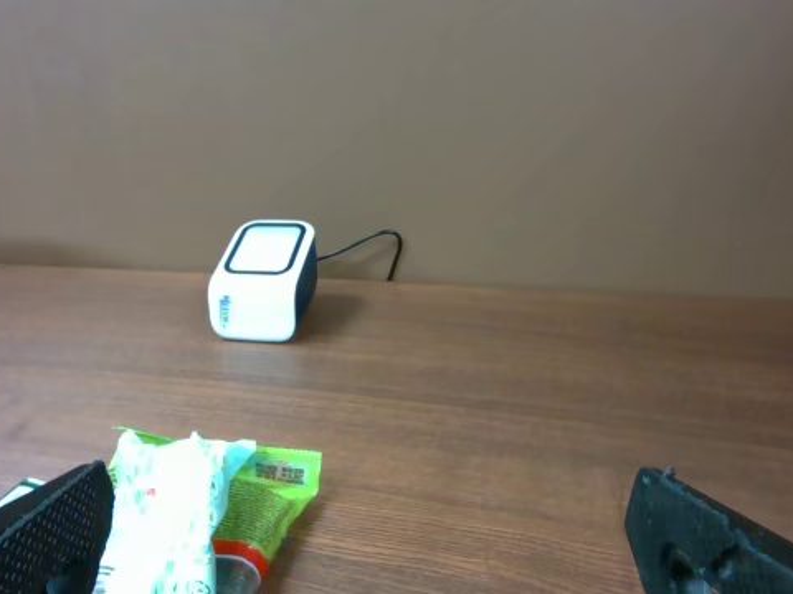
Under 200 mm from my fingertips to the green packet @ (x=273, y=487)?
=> No.
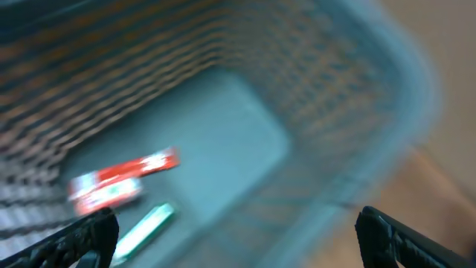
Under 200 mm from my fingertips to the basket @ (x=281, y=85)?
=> No.
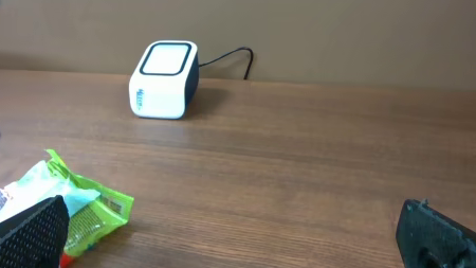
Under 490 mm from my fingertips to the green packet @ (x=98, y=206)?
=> Yes.
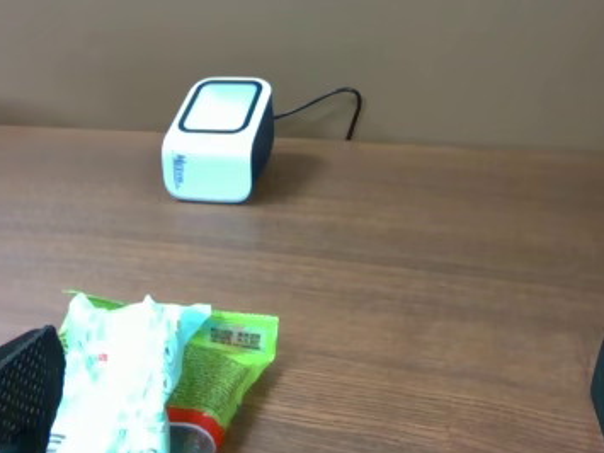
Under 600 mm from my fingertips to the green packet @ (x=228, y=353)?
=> Yes.
